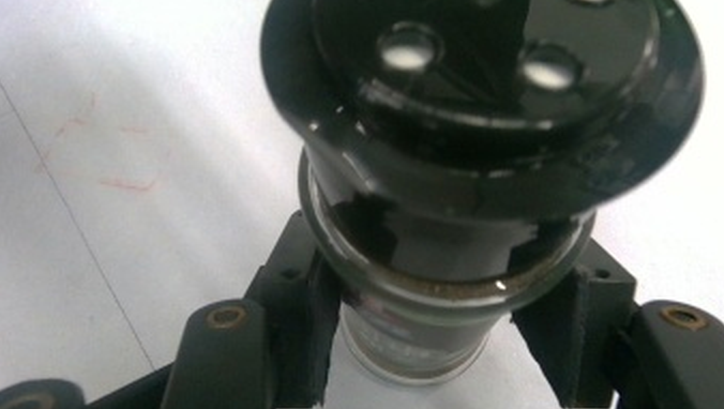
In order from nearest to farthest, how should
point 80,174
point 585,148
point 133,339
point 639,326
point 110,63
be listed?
point 585,148 → point 639,326 → point 133,339 → point 80,174 → point 110,63

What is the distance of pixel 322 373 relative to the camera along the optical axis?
76 mm

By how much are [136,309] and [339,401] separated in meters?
0.07

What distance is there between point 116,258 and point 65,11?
12.2cm

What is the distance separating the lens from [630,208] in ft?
0.48

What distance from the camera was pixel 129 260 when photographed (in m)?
0.14

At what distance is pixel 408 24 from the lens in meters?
0.04

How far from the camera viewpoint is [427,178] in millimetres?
36

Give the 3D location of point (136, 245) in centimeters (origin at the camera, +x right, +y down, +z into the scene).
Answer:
(-7.0, 1.3, 14.8)

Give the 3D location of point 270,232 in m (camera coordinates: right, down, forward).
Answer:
(-0.028, 0.009, 0.148)

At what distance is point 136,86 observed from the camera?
17.9 cm

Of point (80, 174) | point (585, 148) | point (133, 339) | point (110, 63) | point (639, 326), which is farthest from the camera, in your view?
point (110, 63)

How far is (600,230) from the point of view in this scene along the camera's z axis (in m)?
0.14

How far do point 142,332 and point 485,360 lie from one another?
0.10m

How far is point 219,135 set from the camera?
0.548 ft

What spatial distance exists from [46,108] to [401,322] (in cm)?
17.3

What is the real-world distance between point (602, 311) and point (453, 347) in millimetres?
24

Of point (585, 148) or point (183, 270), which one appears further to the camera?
point (183, 270)

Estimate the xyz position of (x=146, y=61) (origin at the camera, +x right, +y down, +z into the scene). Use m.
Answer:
(-0.084, -0.056, 0.186)

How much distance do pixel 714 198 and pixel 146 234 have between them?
0.18 m

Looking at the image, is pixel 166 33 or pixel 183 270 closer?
pixel 183 270

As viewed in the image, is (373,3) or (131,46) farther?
(131,46)

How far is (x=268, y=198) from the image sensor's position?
15.4cm
